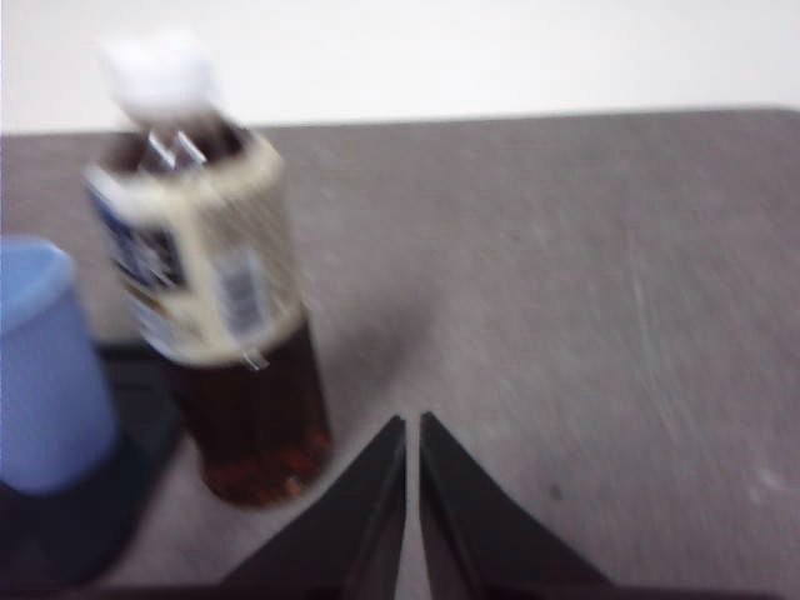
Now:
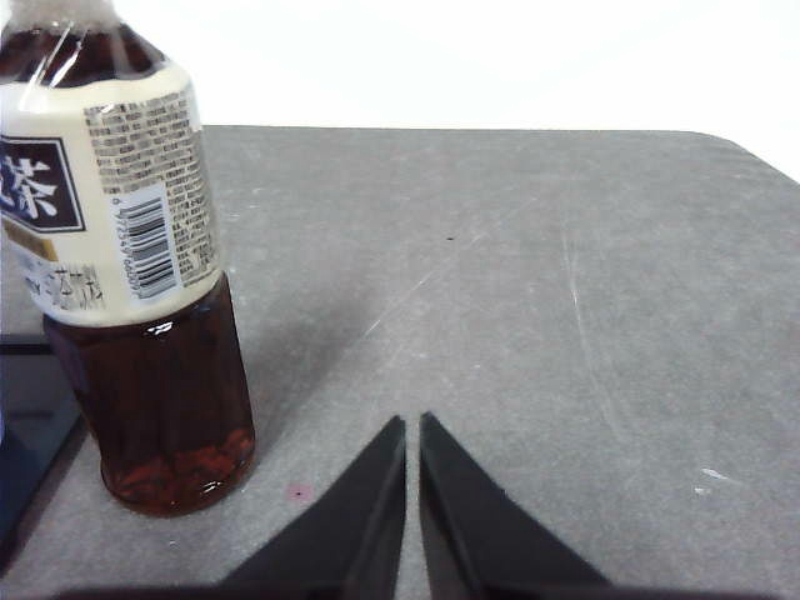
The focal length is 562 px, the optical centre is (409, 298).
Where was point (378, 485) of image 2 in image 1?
on the gripper
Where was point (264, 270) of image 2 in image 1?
[338, 276]
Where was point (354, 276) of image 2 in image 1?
[420, 280]
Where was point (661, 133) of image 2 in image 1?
[741, 106]
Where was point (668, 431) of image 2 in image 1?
[725, 436]
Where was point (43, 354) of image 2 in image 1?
[154, 360]
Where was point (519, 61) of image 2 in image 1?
[585, 43]
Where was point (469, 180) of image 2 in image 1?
[533, 172]
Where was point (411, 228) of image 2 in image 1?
[475, 226]
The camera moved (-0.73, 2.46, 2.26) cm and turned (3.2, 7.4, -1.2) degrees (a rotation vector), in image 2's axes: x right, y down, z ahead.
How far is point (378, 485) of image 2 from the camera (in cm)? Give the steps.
Same point in image 1: it moves with the camera, so can't triangulate
Estimated depth ≈ 8.9 cm
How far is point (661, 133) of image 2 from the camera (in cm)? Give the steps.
Same point in image 1: (741, 106)
Lens distortion: small
Without the rotation = (741, 106) rotated by (-3.2, -7.4, 1.2) degrees = (648, 157)
Disparity in y = 157 - 133 = 24 px
Pixels from centre = 157 - 298 = -141 px
Depth = (focal length · move down - pixels from centre · move ahead) / disparity = (562 · 2.46 - (-141) · 2.26) / 24 = (1382.52 - (-318.66)) / 24 = 1701.18 / 24 = 70.9 cm
